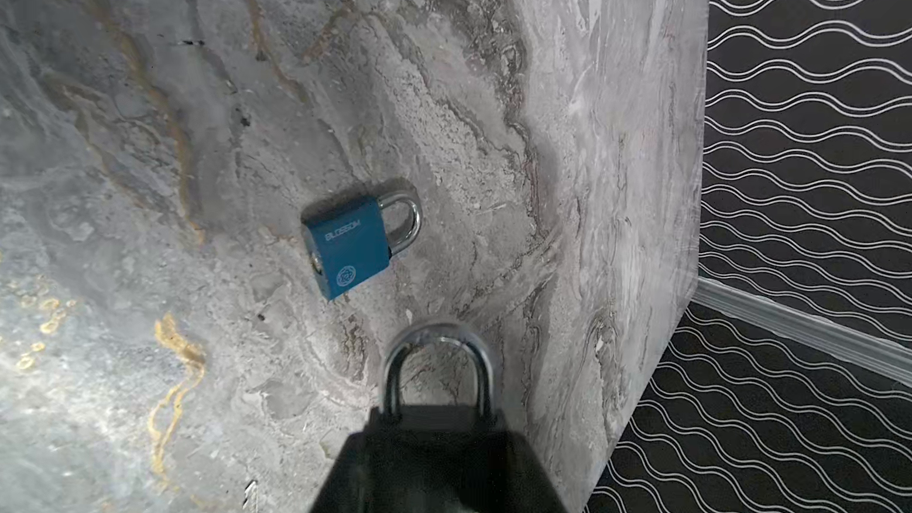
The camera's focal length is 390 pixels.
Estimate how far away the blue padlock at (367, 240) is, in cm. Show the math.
Real size ≈ 3.6 cm
Endpoints: (351, 202), (380, 270)
Apparent size = √((380 - 351)² + (270 - 202)²) = 74 px
Depth = focal length × real size / apparent size = 390 × 3.6 / 74 = 19.0 cm
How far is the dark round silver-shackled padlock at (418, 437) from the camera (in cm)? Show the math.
Real size ≈ 2.6 cm
Endpoints: (369, 437), (493, 437)
Apparent size = 493 - 369 = 124 px
Depth = focal length × real size / apparent size = 390 × 2.6 / 124 = 8.2 cm
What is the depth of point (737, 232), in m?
0.67
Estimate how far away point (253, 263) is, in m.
0.17
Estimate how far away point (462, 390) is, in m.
0.30
